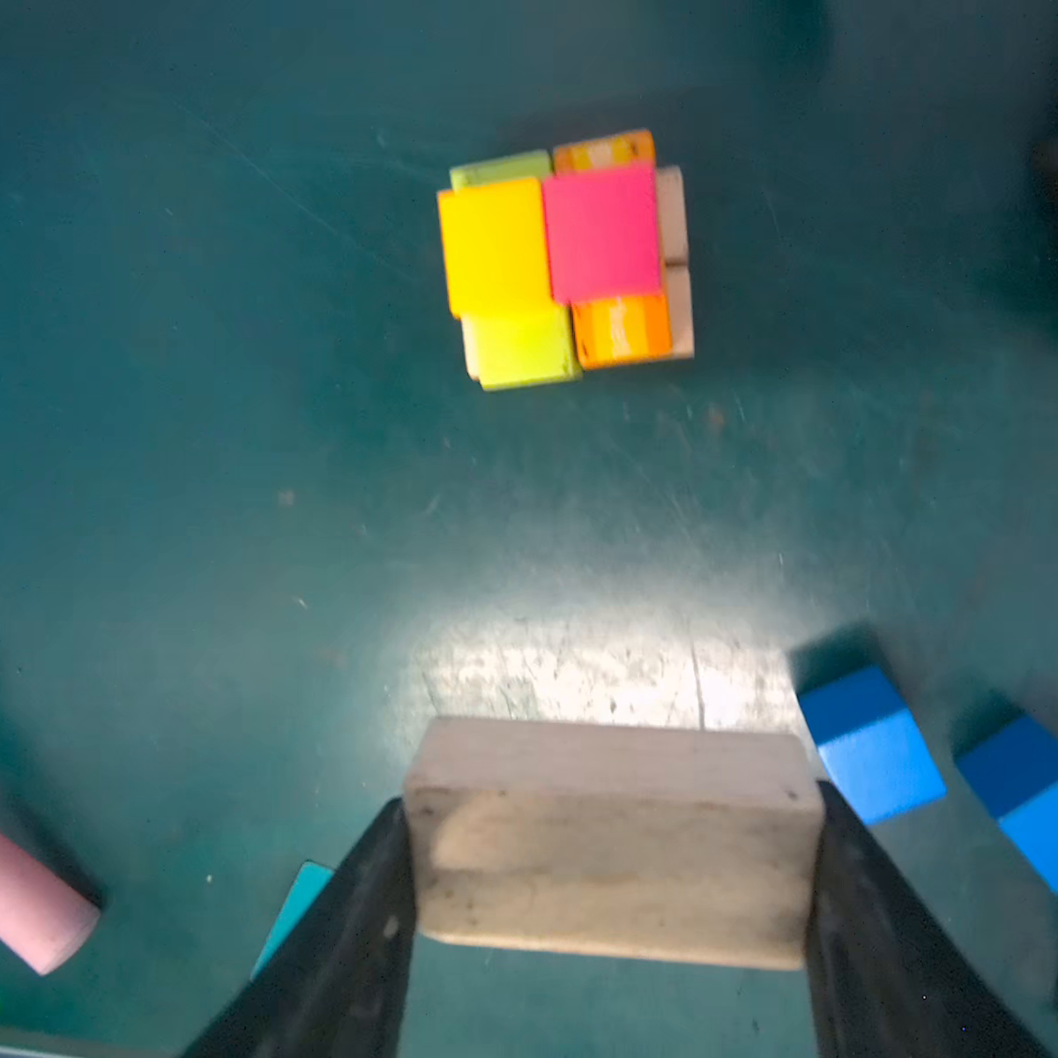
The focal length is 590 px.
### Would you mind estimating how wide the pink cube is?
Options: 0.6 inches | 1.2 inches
1.2 inches

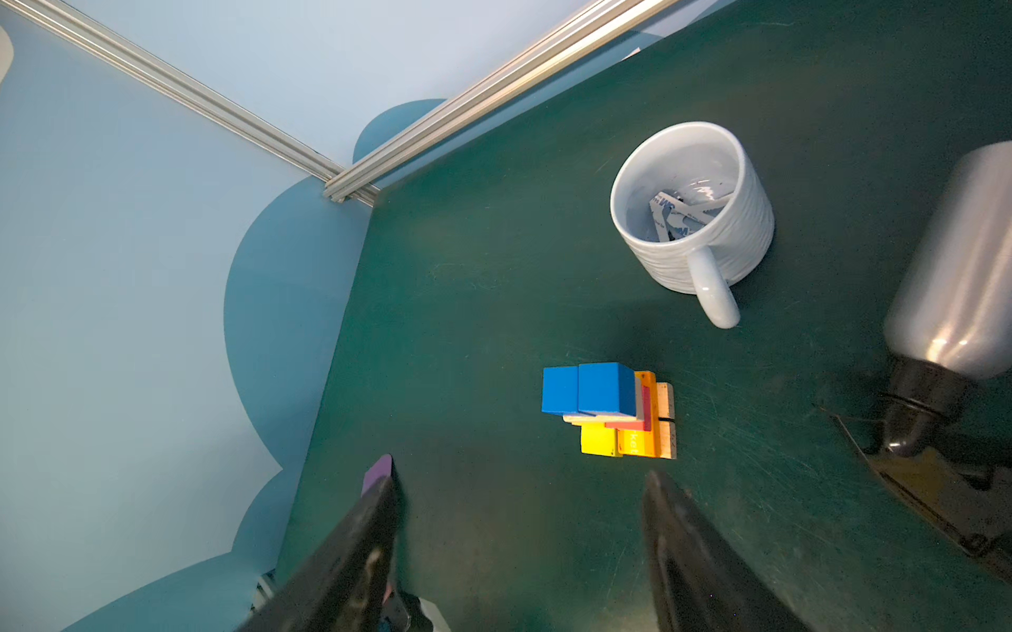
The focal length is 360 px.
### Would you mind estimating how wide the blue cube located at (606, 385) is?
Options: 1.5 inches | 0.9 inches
1.5 inches

